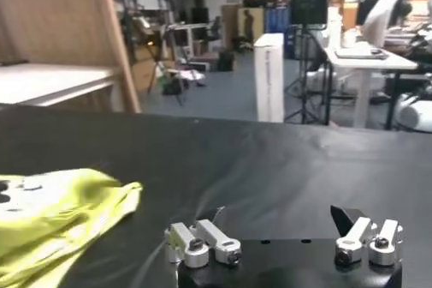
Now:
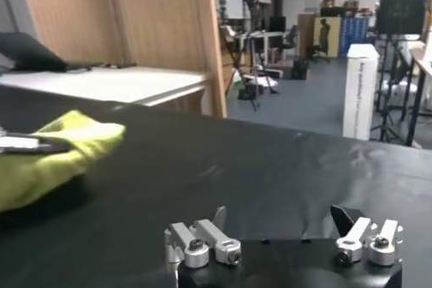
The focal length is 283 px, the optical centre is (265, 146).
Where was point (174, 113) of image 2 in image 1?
[66, 111]
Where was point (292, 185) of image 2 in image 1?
[179, 168]
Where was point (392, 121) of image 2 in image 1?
[313, 105]
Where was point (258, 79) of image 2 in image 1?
[183, 72]
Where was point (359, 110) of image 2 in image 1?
[271, 95]
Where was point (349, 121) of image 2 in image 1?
[263, 106]
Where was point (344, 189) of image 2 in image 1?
[226, 167]
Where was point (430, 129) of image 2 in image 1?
[346, 109]
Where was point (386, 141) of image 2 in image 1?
[306, 123]
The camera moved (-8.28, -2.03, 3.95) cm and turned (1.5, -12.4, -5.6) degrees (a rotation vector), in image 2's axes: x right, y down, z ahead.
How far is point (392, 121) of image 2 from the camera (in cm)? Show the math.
In image 1: (313, 105)
Lens distortion: small
Without the rotation = (313, 105) rotated by (-1.5, 12.4, 5.6) degrees = (383, 118)
Disparity in x = 383 - 392 = -9 px, too small to triangulate
Depth ~ 294.4 cm
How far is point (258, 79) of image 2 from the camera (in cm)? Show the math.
In image 1: (183, 72)
Lens distortion: small
Without the rotation = (183, 72) rotated by (-1.5, 12.4, 5.6) degrees = (253, 78)
Disparity in x = 253 - 258 = -5 px, too small to triangulate
Depth ~ 460.0 cm
